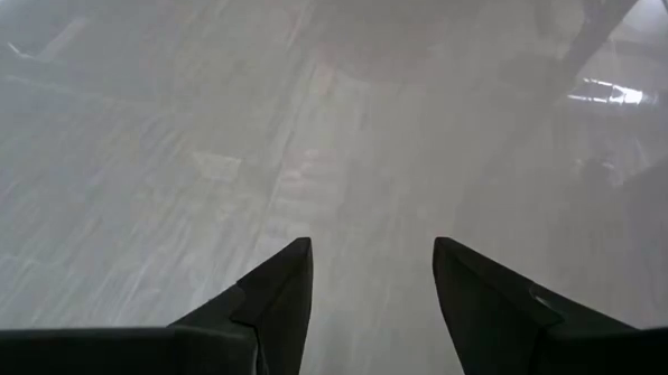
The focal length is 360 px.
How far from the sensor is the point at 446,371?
0.553ft

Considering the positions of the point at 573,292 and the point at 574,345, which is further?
the point at 573,292

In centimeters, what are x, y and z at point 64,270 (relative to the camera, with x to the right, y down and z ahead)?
(-13.6, 4.2, 18.2)

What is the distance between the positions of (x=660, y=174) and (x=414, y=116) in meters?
0.165

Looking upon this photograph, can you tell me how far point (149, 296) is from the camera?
17.4 centimetres

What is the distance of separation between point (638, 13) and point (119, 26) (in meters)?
0.452

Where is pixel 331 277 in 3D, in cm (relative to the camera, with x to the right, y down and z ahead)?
(-0.1, 4.7, 19.1)

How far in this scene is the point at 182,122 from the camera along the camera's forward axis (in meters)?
0.233

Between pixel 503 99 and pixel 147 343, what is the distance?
0.911 ft

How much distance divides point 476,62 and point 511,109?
0.168ft

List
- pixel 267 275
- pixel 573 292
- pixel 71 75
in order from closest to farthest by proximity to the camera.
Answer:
pixel 267 275, pixel 573 292, pixel 71 75

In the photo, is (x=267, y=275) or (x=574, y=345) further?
(x=267, y=275)

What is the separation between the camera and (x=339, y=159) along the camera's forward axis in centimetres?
22.7

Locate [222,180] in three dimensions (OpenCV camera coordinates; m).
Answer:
(-0.066, -0.004, 0.215)

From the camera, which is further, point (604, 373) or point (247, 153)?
point (247, 153)

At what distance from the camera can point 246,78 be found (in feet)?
0.834

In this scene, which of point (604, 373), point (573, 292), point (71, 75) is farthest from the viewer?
point (71, 75)

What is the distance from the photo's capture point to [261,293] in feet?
0.232

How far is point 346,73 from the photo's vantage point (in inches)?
10.47

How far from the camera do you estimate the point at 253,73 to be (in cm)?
25.8

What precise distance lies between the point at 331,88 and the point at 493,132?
11.5 cm

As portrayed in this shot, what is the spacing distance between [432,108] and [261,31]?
14.2 cm

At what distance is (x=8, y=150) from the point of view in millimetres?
214
